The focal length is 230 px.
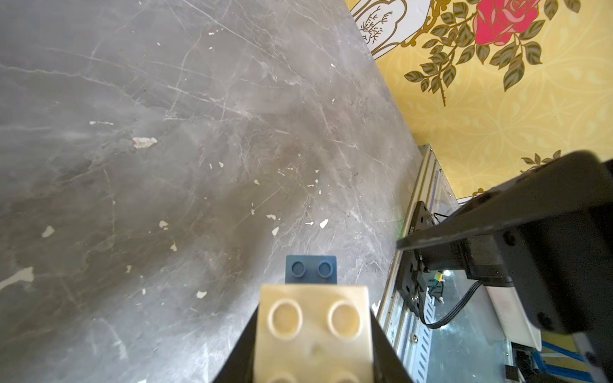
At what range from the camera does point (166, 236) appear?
166 mm

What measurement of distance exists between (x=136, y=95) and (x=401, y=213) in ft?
1.313

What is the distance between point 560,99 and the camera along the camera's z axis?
1.495ft

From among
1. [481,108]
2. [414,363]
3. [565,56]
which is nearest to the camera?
[414,363]

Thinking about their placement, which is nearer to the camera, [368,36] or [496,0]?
[496,0]

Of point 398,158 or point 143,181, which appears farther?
point 398,158

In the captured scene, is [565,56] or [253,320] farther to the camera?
[565,56]

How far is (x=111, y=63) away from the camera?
0.165 metres

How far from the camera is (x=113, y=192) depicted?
0.150m

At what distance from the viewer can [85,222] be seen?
139 millimetres

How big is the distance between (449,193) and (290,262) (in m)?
0.656

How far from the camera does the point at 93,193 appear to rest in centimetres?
14.4

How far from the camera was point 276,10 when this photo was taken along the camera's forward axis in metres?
0.309

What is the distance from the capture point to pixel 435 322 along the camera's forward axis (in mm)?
398

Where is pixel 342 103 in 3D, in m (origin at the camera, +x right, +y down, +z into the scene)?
(0.059, -0.135, 0.370)

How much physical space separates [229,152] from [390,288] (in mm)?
280

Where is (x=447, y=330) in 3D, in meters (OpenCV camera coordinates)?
(0.253, 0.232, 0.425)

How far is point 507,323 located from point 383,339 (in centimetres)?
81.5

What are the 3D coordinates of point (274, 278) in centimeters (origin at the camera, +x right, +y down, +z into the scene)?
(-2.9, 7.4, 21.6)

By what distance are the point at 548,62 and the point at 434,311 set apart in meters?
0.495

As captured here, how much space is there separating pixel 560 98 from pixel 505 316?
1.701ft

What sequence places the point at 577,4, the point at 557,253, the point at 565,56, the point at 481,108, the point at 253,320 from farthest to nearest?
the point at 481,108
the point at 565,56
the point at 577,4
the point at 557,253
the point at 253,320

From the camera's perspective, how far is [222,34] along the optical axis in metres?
0.238
